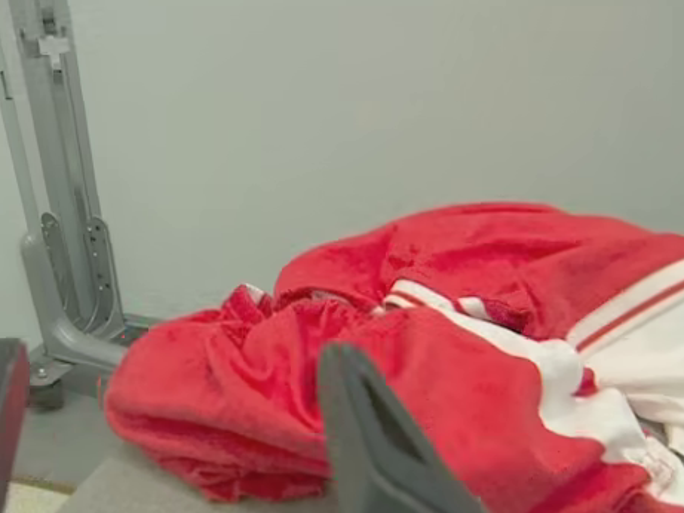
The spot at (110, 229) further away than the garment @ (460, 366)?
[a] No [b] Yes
b

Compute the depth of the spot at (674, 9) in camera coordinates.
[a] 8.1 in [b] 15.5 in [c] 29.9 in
c

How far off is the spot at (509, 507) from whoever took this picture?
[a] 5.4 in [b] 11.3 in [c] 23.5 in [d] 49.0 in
b

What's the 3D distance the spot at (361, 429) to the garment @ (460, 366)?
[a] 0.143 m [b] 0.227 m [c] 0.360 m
b

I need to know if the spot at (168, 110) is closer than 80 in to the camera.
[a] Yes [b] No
a

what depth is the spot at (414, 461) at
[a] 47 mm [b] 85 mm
b

